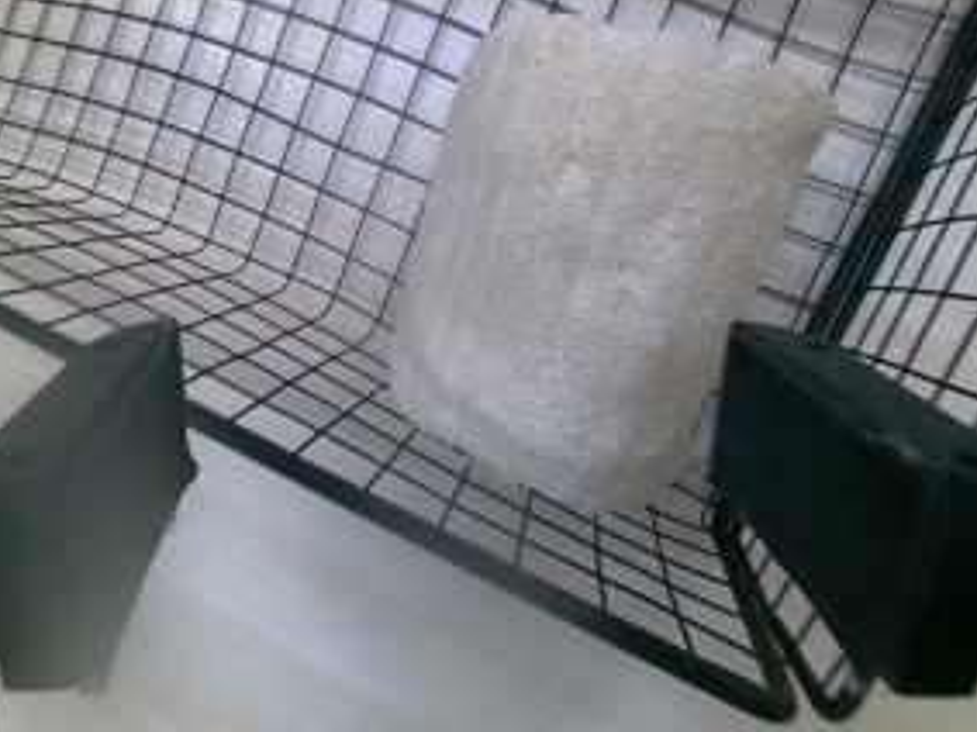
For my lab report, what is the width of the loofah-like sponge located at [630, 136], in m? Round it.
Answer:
0.06 m
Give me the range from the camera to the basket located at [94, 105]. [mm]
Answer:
217 mm
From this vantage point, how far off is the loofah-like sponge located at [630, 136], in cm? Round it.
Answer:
12 cm
